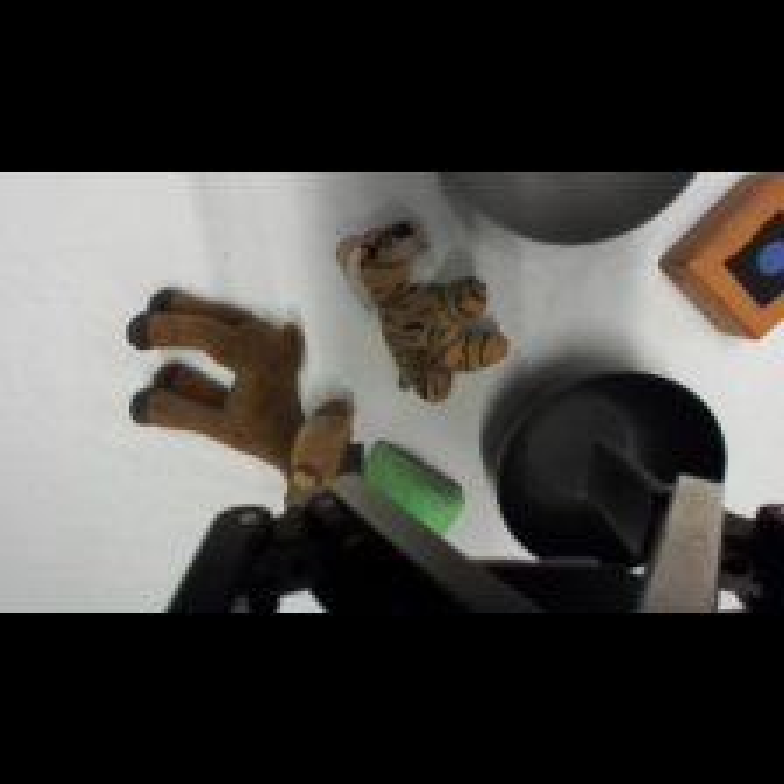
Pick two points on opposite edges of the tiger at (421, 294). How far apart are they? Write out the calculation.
True span ≈ 12.7 cm
Endpoints: (387, 226), (461, 373)
Span in pixels = sqrt((461 - 387)^2 + (373 - 226)^2) = 165 px
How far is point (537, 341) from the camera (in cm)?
36.6
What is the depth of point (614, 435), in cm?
38.7
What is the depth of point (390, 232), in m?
0.30
